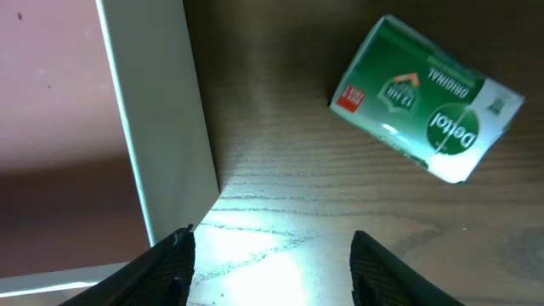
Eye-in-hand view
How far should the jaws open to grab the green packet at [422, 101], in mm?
Around 54 mm

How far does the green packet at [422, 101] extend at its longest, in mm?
Around 84 mm

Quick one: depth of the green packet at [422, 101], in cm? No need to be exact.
Around 14 cm

